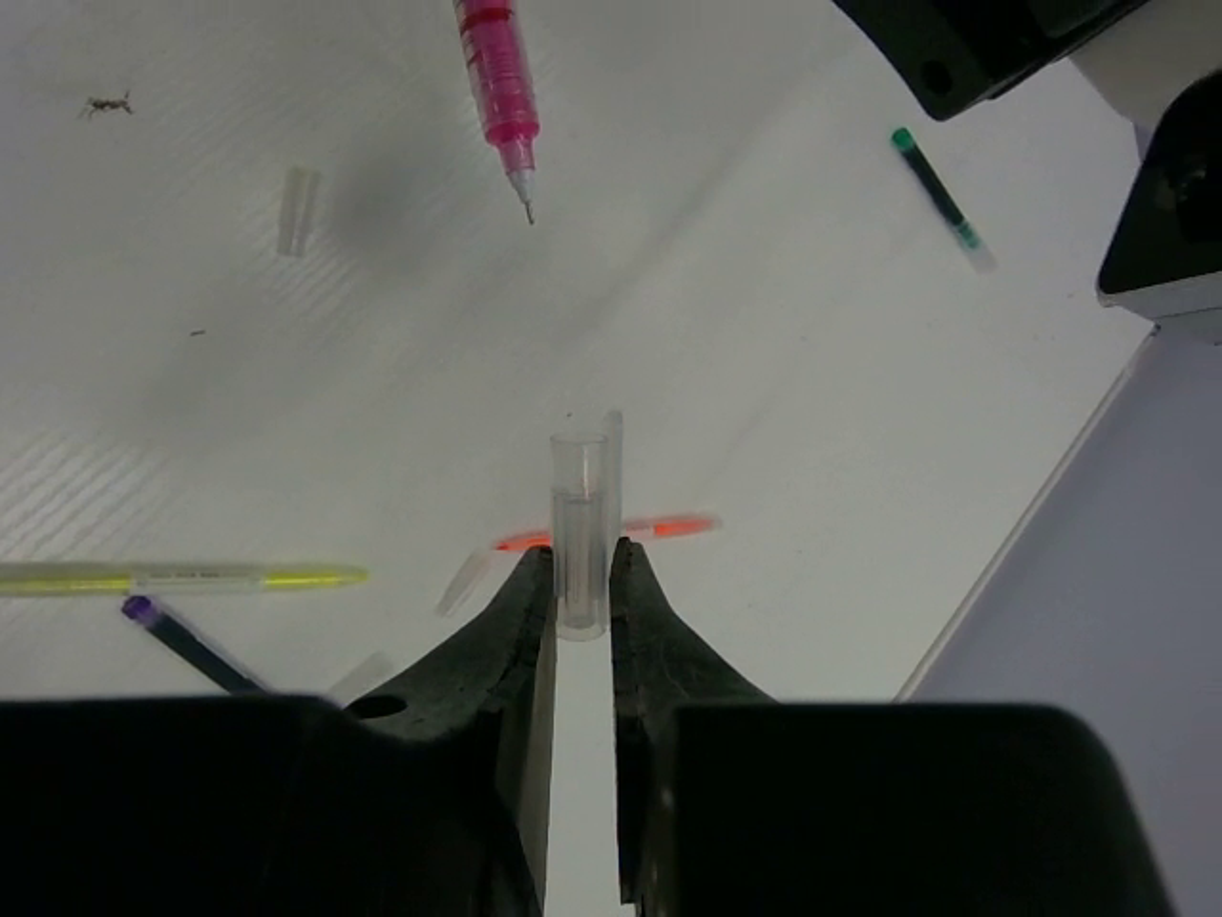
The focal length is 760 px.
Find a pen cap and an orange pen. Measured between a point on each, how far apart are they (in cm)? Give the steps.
Pen cap: at (579, 457), depth ~ 14.3 cm
Orange pen: at (663, 526), depth ~ 43.3 cm
Offset in the image plane ~ 5.0 cm
Depth offset = 43.3 - 14.3 = 29.0 cm
Distance = sqrt(offset in the image plane**2 + depth offset**2) = sqrt(5.0**2 + 29.0**2) = 29.4 cm
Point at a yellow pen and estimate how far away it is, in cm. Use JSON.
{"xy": [23, 581], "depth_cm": 27.4}
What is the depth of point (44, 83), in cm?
24.5
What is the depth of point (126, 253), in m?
0.267
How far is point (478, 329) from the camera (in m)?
0.346
